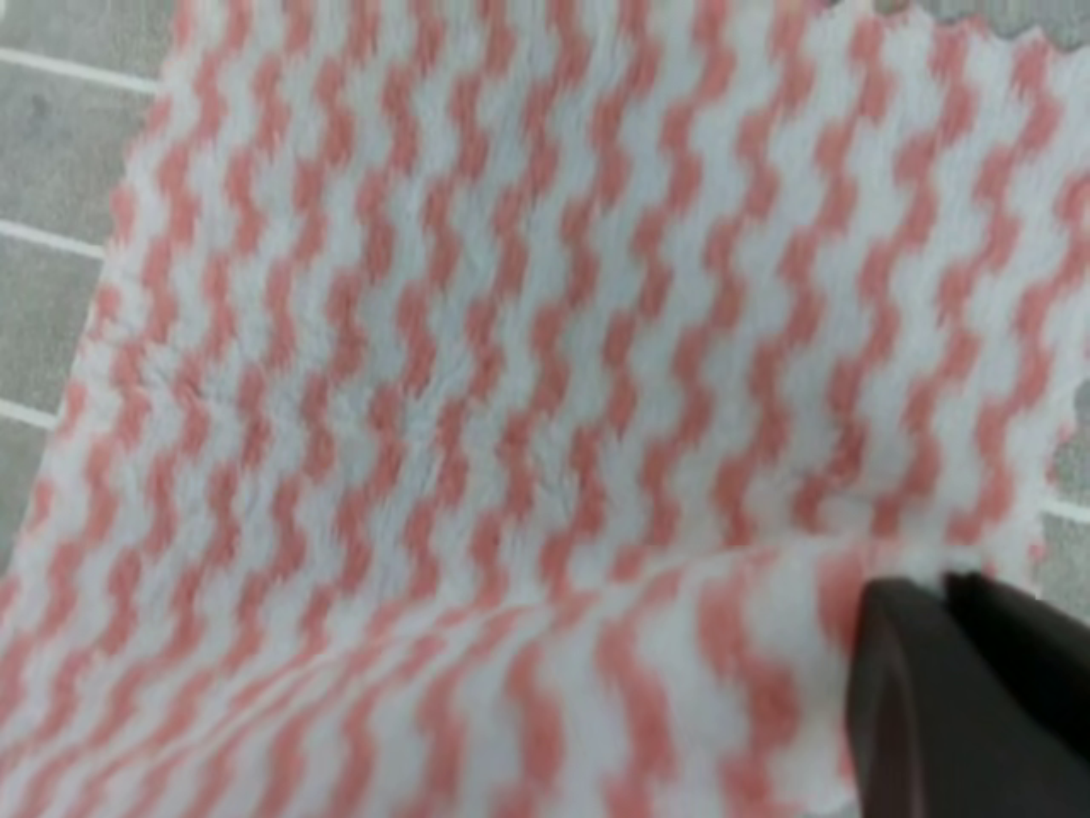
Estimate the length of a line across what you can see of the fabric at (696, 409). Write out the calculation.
Actual span ≈ 20.6 cm
Edges: (62, 409), (1073, 409)
Span in the image = 1073 - 62 = 1011 px
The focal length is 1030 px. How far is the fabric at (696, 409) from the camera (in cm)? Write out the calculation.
Depth = focal length * actual span / span in the image = 1030 * 20.6 / 1011 = 21.0 cm
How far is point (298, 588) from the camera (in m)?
0.207
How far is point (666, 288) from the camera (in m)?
0.209
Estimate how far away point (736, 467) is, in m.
0.203
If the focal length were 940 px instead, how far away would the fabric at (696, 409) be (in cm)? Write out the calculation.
Depth = focal length * actual span / span in the image = 940 * 20.6 / 1011 = 19.2 cm
